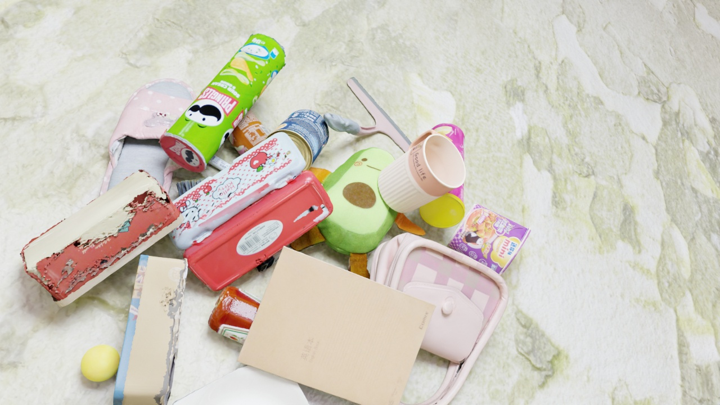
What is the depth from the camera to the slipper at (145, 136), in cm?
74.9
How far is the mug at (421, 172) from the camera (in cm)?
76.5
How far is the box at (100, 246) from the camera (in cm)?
60.8
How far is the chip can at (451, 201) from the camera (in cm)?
88.5
